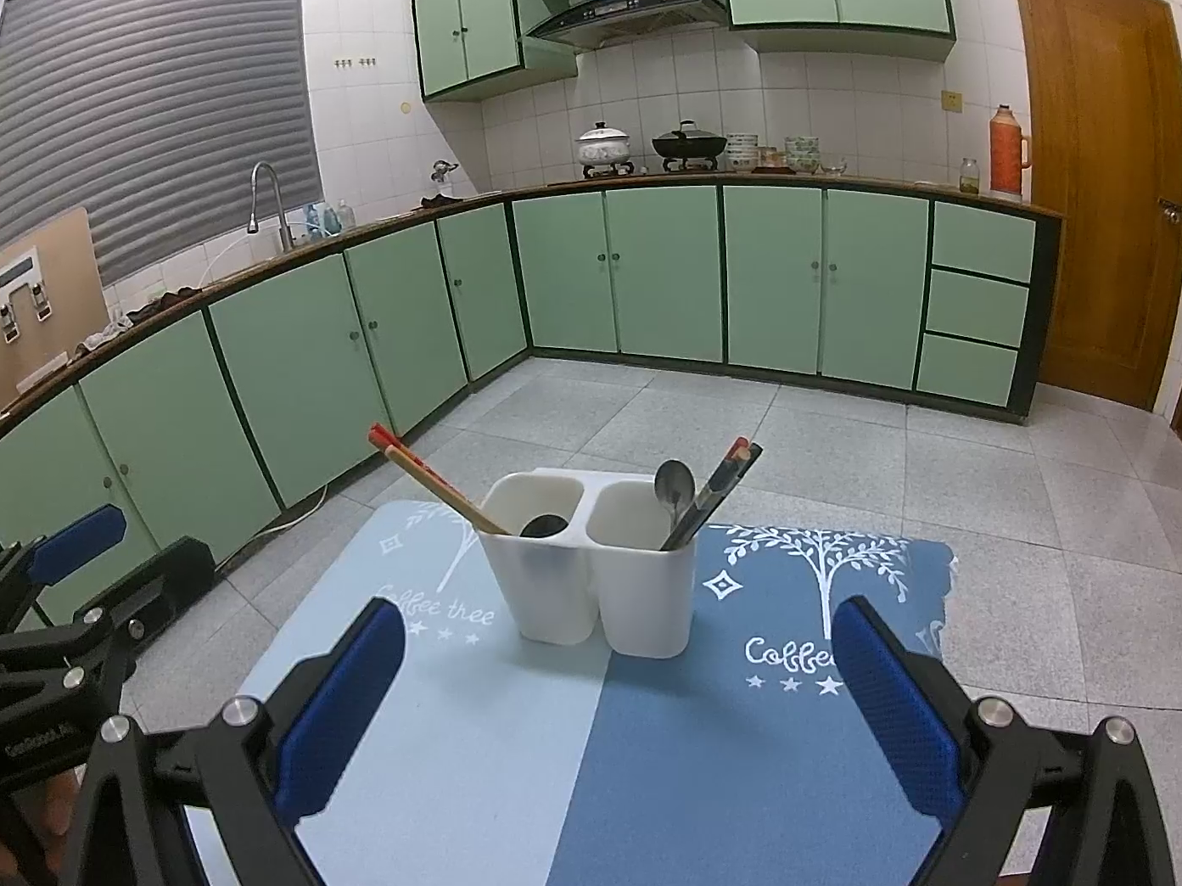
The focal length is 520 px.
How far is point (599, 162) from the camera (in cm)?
195.3
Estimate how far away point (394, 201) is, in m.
2.070
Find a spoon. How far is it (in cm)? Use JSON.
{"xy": [675, 484], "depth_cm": 35.3}
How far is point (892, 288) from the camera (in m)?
1.515
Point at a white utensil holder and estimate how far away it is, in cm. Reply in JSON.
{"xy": [605, 569], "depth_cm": 33.2}
